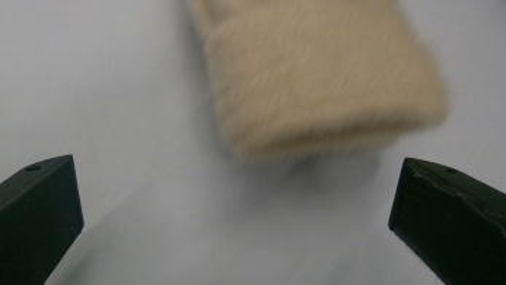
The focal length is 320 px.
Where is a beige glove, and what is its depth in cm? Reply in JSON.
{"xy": [325, 81], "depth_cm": 10.4}
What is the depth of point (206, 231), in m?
0.119
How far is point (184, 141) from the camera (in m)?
0.134
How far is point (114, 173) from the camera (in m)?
0.124
